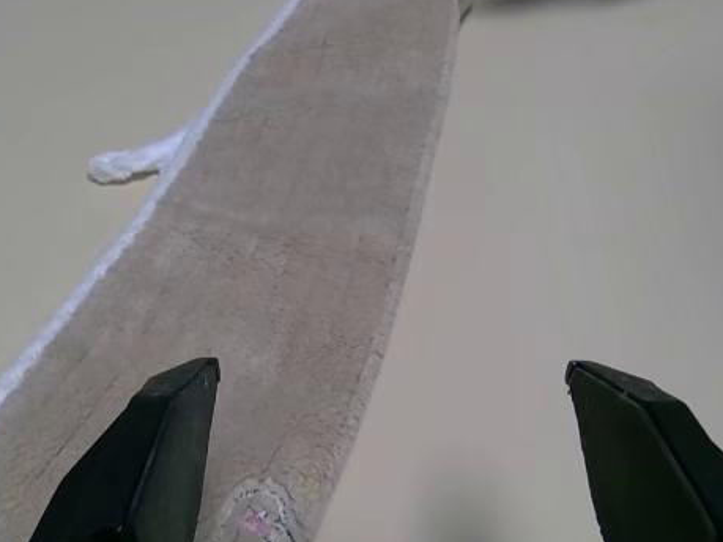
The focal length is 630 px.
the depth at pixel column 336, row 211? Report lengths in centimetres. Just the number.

22.5

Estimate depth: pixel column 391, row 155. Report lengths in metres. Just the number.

0.246

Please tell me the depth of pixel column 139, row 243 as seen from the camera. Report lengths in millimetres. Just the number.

216

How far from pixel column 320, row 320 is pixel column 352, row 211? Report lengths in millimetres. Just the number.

48

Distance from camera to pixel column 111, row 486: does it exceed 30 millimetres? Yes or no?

yes

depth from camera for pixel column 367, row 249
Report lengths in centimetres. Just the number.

21.4

